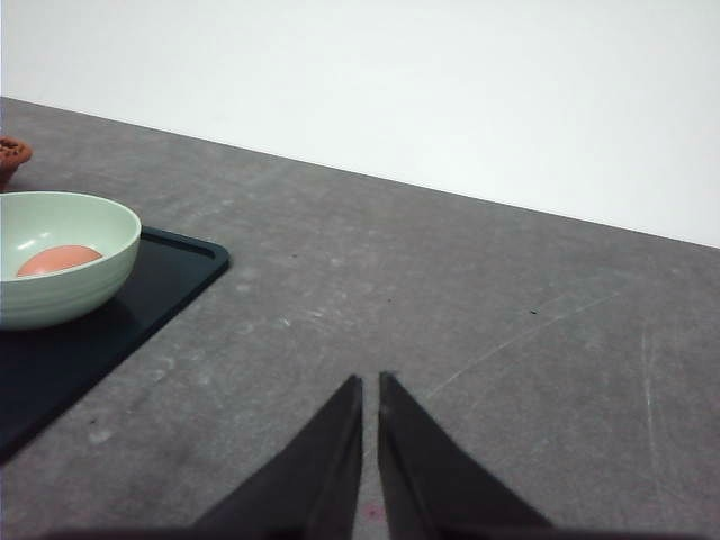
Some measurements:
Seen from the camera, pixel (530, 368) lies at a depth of 15.0 in.
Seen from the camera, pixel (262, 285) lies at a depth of 16.8 in.
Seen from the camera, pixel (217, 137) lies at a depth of 29.8 in.
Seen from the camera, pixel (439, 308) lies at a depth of 17.3 in.
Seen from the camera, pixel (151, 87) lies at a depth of 29.4 in.
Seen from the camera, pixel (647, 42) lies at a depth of 23.3 in.
